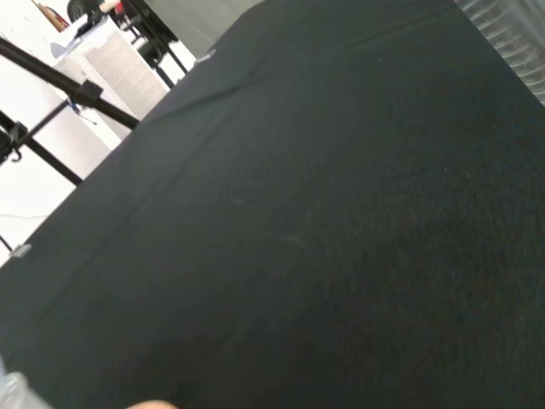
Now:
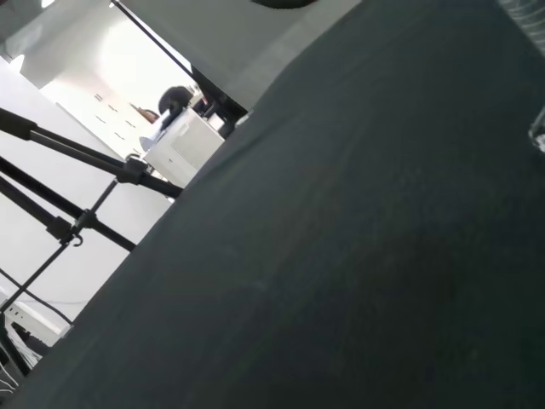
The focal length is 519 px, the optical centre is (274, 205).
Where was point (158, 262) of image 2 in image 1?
[137, 195]
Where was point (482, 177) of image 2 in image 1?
[509, 186]
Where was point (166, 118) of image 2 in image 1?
[82, 25]
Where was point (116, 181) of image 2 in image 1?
[69, 101]
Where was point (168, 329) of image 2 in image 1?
[184, 264]
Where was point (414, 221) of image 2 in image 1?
[450, 211]
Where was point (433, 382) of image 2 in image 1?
[490, 332]
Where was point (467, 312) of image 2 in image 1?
[512, 287]
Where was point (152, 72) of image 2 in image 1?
out of view
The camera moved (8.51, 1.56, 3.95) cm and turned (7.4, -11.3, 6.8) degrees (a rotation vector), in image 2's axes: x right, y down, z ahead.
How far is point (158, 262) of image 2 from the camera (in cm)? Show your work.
Same point in image 1: (137, 195)
Lens distortion: small
With the camera's turn undone = (137, 195) rotated by (-7.4, 11.3, -6.8) degrees = (245, 272)
Parallax in x = 245 - 158 = 87 px
Pixels from centre = 245 - 274 = -29 px
Depth = (focal length · move right - pixels from centre · move ahead) / parallax = (519 · 8.51 - (-29) · 3.95) / 87 = (4416.69 - (-114.55)) / 87 = 4531.24 / 87 = 52.1 cm
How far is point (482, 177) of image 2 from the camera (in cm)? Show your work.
Same point in image 1: (509, 186)
Lens distortion: small
With the camera's turn undone = (509, 186) rotated by (-7.4, 11.3, -6.8) degrees = (646, 217)
Parallax in x = 646 - 482 = 164 px
Pixels from centre = 646 - 274 = 372 px
Depth = (focal length · move right - pixels from centre · move ahead) / parallax = (519 · 8.51 - 372 · 3.95) / 164 = (4416.69 - 1469.4) / 164 = 2947.29 / 164 = 18.0 cm
